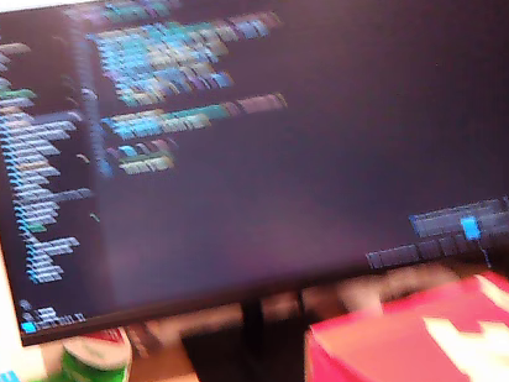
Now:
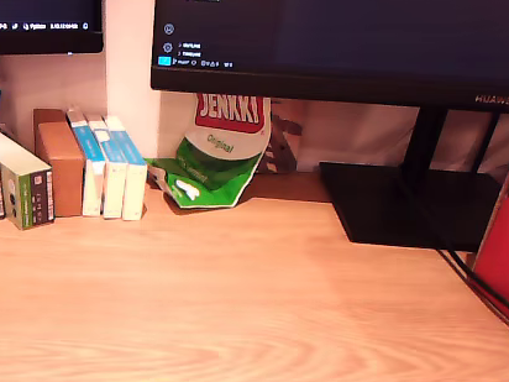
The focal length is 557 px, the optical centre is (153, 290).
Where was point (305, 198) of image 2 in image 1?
[175, 374]
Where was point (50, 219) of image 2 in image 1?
out of view
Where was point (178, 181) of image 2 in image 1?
out of view
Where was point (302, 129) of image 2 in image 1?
hidden
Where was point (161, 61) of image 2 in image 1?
[25, 327]
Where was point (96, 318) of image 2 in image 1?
out of view
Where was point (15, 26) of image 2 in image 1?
out of view
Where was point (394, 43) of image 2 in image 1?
[200, 272]
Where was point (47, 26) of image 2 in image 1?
out of view
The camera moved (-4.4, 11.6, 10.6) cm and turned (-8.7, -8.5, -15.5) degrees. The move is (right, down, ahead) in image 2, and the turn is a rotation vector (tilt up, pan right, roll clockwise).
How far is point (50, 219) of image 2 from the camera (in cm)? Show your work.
Same point in image 1: out of view, so can't triangulate
Estimated depth ~ 48.1 cm
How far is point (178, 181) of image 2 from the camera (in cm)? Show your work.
Same point in image 1: out of view, so can't triangulate
Estimated depth ~ 54.2 cm
